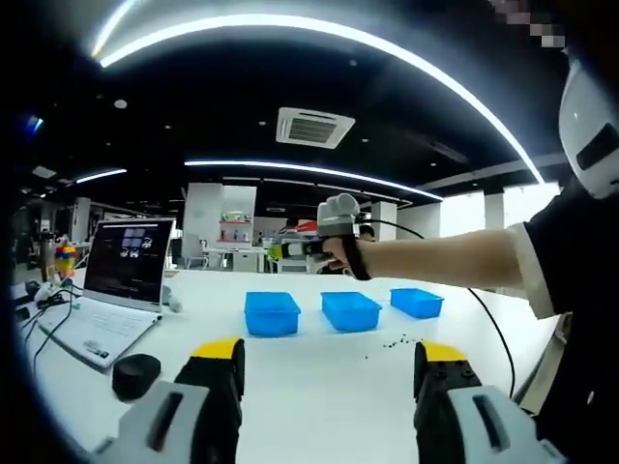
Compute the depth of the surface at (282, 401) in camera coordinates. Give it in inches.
7.9 in
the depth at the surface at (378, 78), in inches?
55.8 in
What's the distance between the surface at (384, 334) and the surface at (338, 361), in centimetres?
15.4 cm
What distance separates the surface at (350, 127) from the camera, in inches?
87.9 in
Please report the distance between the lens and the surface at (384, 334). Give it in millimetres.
419 mm
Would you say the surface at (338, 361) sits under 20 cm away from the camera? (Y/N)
N
